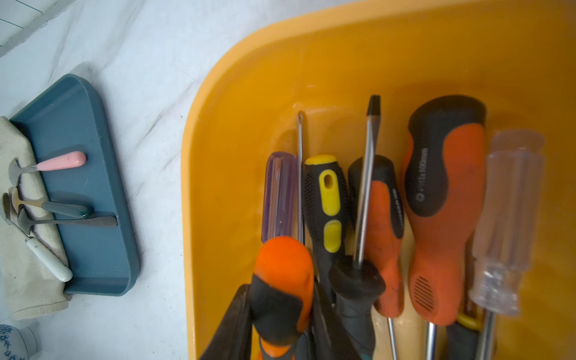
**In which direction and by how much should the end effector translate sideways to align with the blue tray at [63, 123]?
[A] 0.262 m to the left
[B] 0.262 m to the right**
A

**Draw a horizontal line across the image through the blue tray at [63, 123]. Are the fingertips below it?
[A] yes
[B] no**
A

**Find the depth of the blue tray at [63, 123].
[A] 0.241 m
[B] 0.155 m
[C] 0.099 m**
A

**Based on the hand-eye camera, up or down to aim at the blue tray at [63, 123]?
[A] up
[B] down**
A

